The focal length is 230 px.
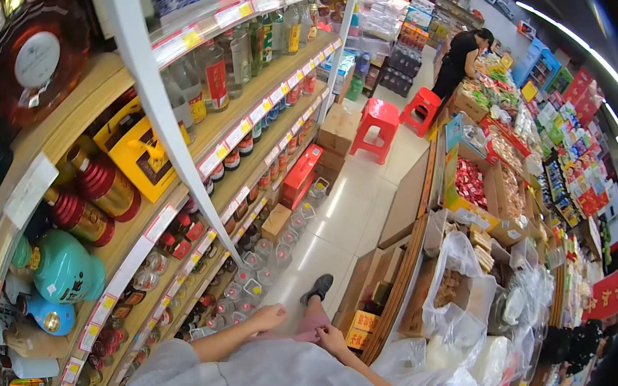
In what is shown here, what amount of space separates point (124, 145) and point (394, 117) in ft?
6.693

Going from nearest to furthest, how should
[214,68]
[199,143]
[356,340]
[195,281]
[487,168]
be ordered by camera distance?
[214,68]
[199,143]
[195,281]
[356,340]
[487,168]

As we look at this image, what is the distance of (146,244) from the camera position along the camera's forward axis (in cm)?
38.7

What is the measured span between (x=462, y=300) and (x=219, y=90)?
4.083 ft

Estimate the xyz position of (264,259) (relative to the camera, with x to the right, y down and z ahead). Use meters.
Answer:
(-0.294, 0.446, 1.504)

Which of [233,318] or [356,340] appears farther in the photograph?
[233,318]

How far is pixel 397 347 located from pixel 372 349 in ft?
0.516

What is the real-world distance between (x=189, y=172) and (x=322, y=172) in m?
1.325

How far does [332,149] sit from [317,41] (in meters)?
0.739

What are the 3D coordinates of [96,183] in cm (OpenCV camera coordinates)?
(-34.7, -1.7, 26.4)

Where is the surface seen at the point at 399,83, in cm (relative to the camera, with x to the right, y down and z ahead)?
(117.5, -137.5, 256.1)

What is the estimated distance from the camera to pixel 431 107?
2.116 m

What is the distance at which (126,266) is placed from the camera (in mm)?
350

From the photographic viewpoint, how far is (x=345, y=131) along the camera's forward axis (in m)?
1.390

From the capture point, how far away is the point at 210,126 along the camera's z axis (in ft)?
1.740

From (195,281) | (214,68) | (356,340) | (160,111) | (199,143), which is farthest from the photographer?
(356,340)

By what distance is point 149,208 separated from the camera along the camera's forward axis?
40.5cm

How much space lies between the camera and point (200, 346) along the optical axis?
0.436 metres

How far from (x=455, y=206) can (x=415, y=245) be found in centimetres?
27.2

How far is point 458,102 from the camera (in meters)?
1.858

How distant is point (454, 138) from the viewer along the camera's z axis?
114.2cm
